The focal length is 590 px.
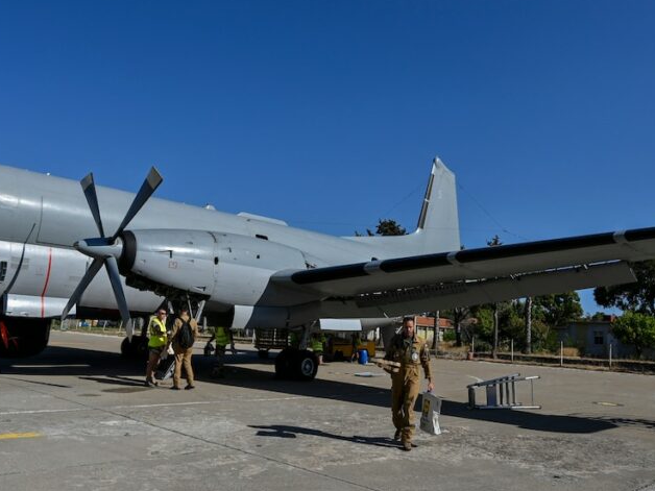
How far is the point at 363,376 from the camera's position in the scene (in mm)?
17808

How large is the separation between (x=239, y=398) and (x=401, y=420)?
4303 millimetres

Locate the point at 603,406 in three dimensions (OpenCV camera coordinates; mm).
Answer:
(5818, 3390, 12675)

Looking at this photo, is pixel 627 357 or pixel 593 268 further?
pixel 627 357

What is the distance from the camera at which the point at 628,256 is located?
10.7 metres

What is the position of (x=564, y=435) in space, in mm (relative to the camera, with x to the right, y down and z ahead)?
(3462, 2772, 8763)

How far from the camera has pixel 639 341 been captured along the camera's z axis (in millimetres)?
34818

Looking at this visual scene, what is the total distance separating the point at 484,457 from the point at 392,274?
5.85 meters

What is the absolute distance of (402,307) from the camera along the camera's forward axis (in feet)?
47.8

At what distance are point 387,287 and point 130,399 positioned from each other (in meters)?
6.21

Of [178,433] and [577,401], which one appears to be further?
[577,401]

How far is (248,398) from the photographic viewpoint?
10.9m

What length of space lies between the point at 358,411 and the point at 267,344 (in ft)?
50.5

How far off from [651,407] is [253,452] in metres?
10.0

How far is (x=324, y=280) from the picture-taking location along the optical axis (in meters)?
12.9

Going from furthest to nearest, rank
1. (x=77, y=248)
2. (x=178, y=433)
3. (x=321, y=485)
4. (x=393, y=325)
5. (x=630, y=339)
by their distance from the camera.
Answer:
(x=630, y=339)
(x=393, y=325)
(x=77, y=248)
(x=178, y=433)
(x=321, y=485)

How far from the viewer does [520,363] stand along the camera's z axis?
98.1 feet

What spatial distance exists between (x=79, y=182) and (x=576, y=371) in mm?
20063

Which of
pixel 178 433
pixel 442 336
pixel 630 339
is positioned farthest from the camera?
pixel 442 336

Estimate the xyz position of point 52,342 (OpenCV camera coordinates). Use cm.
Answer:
(-1388, 490, 2985)

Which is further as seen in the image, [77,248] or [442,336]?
[442,336]

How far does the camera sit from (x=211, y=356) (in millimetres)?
25704

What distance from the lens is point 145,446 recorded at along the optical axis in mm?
6541
